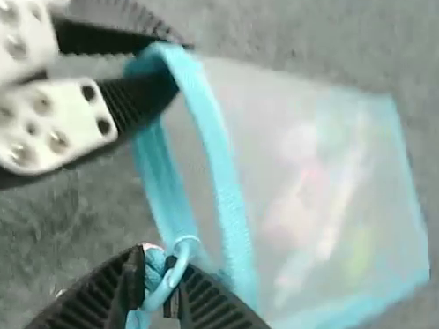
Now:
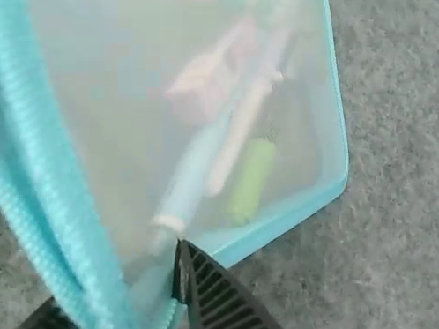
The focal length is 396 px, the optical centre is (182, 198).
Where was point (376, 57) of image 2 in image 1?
[427, 204]
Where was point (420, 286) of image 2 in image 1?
out of view
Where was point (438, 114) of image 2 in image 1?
out of view
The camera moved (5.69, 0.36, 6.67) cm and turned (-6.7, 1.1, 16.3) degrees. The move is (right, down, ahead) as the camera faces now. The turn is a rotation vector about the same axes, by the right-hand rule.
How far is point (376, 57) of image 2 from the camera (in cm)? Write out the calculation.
In image 1: (427, 204)
Lens distortion: small
With the camera's turn undone = (427, 204) rotated by (6.7, -1.1, -16.3) degrees = (406, 90)
Parallax in y = 90 − 57 = 33 px
Pixels from centre = 90 − 198 = -108 px
Depth = (focal length × move down − pixels from centre × move ahead) / parallax = (396 × 0.36 − (-108) × 6.67) / 33 = (142.56 − (-720.36)) / 33 = 862.92 / 33 = 26.1 cm
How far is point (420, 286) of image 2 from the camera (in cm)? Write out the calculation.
In image 1: out of view, so can't triangulate
Depth ≈ 23.8 cm
